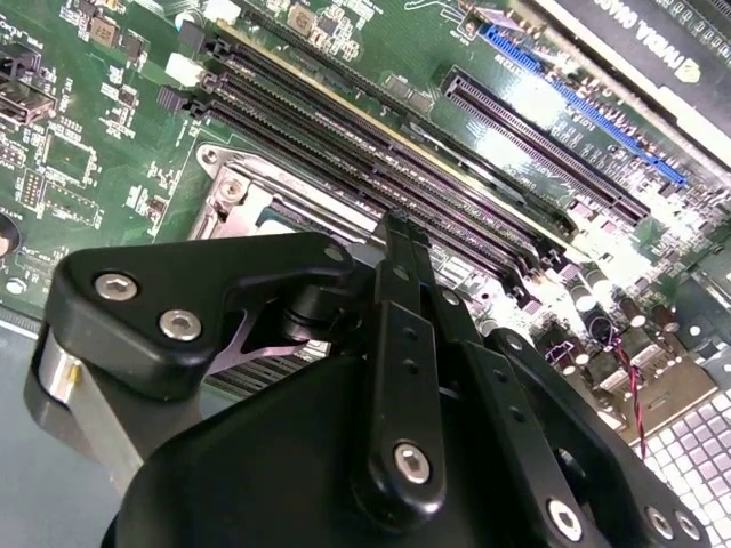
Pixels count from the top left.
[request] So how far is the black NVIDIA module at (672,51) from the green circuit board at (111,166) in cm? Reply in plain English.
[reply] The distance separating the black NVIDIA module at (672,51) and the green circuit board at (111,166) is roughly 17.4 cm.
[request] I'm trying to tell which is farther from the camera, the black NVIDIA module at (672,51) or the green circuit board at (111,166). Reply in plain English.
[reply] Seen from the camera, of the black NVIDIA module at (672,51) and the green circuit board at (111,166) the further one is the green circuit board.
